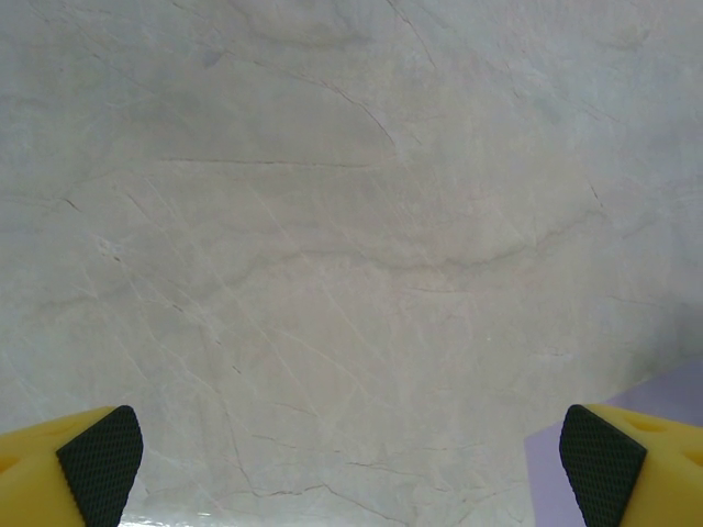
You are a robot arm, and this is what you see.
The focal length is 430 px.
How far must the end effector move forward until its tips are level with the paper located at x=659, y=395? 18.1 cm
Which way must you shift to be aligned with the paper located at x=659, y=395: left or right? right
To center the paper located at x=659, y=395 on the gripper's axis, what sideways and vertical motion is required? 24.0 cm right, 16.1 cm down
